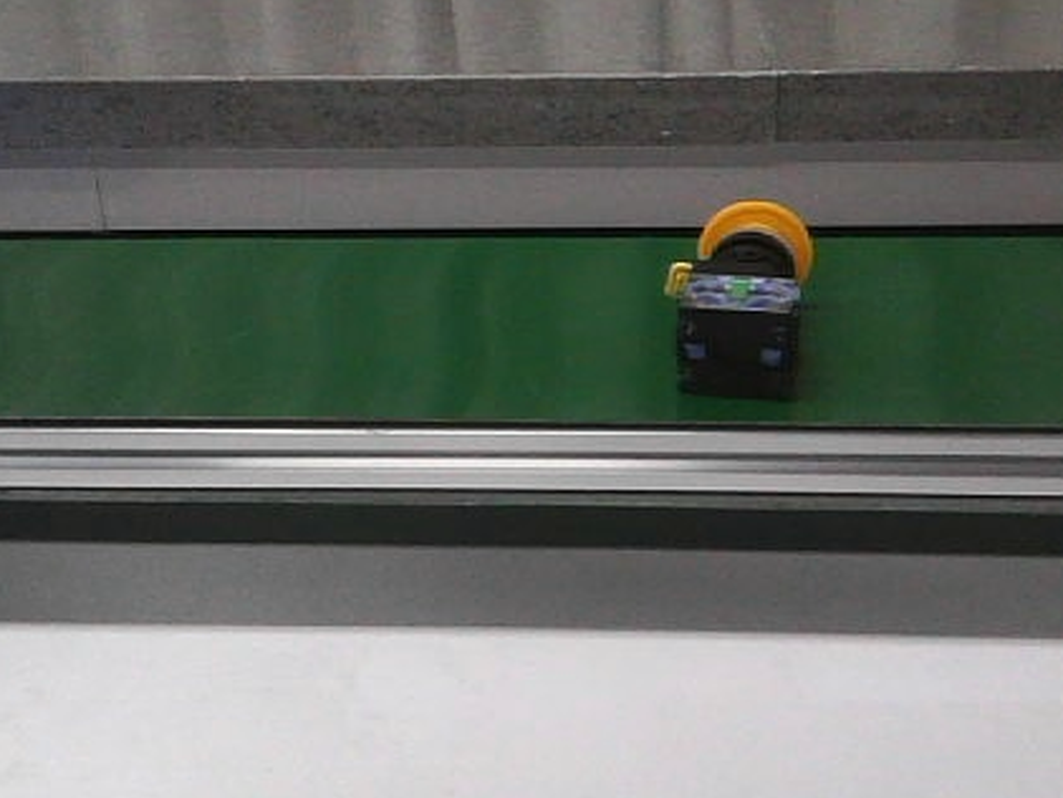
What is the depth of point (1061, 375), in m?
0.38
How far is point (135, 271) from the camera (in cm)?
46.9
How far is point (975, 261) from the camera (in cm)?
46.1
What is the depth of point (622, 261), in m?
0.47
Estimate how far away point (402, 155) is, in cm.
68.4
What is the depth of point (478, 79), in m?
0.65
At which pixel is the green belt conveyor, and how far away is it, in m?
(465, 364), 0.391 m
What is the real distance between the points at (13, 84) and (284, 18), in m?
0.65
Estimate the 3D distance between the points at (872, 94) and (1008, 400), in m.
0.32
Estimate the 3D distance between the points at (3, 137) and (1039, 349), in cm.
55.4
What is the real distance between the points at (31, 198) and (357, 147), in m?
0.19
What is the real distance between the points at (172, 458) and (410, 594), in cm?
8.5
